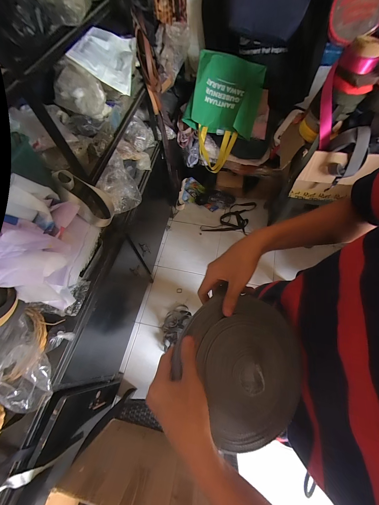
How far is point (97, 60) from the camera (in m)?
0.619
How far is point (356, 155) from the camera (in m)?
0.805
